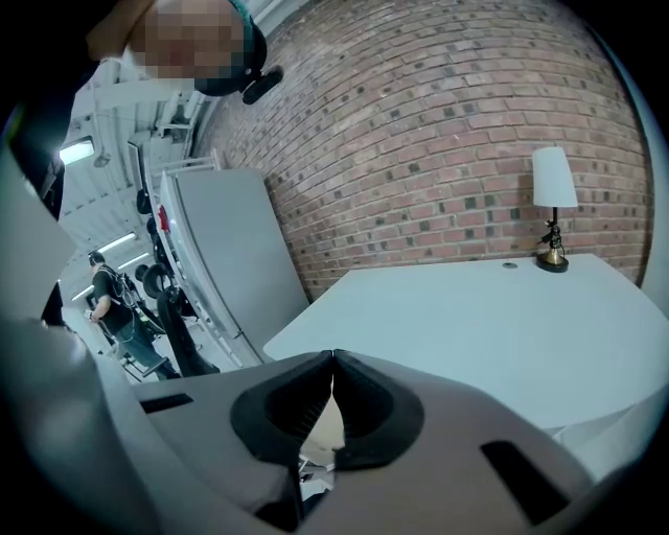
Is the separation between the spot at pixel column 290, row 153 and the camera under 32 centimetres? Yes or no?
No
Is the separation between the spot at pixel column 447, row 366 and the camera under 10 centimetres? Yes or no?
No
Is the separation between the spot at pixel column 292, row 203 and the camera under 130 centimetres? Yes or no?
Yes
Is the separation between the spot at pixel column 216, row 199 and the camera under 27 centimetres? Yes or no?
No
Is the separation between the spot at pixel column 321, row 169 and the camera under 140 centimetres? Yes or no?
Yes
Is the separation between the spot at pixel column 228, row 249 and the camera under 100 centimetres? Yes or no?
Yes
